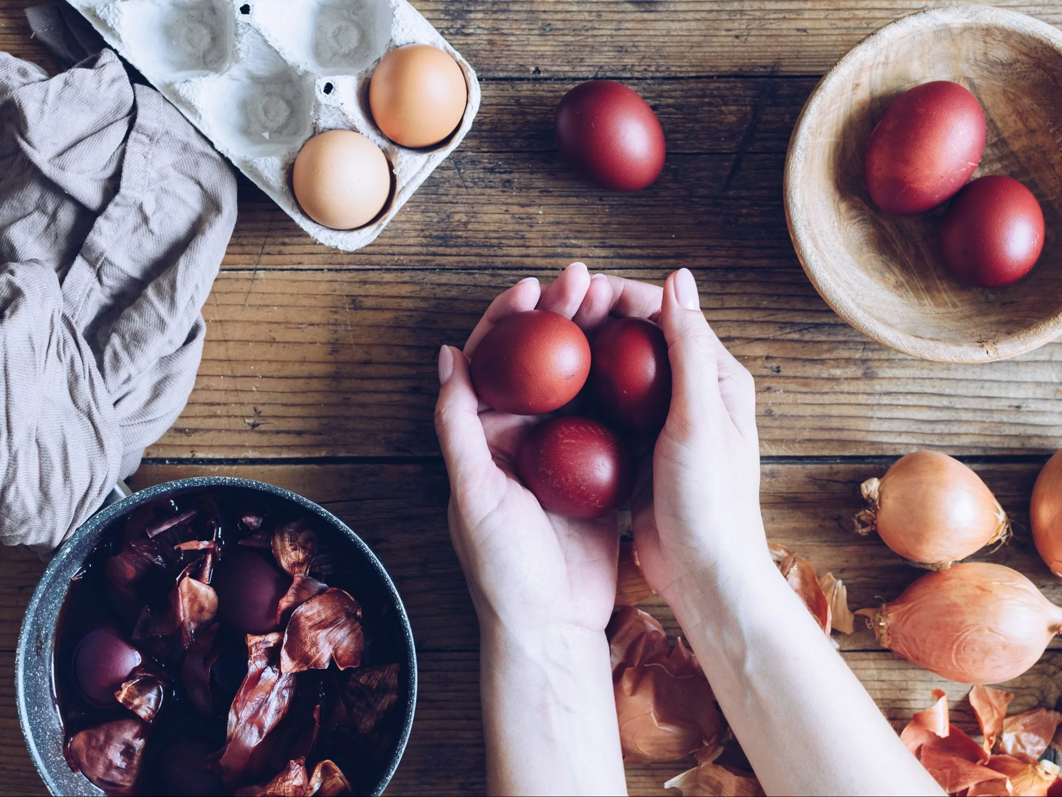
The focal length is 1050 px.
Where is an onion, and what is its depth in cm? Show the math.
Pixel: (932, 510)
Endpoints: (864, 497), (1009, 525)
Apparent span = sqrt((1009 - 864)**2 + (525 - 497)**2) = 148 px
Actual span ~ 6.8 cm
Distance from the camera = focal length * actual span / apparent span = 1050 * 6.8 / 148 = 48.2 cm
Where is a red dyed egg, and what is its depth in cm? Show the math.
Pixel: (924, 148)
Endpoints: (882, 209), (965, 89)
Apparent span = sqrt((965 - 882)**2 + (209 - 89)**2) = 146 px
Actual span ~ 6.4 cm
Distance from the camera = focal length * actual span / apparent span = 1050 * 6.4 / 146 = 46.0 cm
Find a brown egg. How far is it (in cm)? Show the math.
Pixel: (417, 94)
Endpoints: (414, 147), (419, 45)
Apparent span = sqrt((419 - 414)**2 + (147 - 45)**2) = 102 px
Actual span ~ 4.5 cm
Distance from the camera = focal length * actual span / apparent span = 1050 * 4.5 / 102 = 46.3 cm
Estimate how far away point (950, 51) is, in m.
0.488
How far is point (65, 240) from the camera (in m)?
0.481
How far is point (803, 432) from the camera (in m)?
0.512
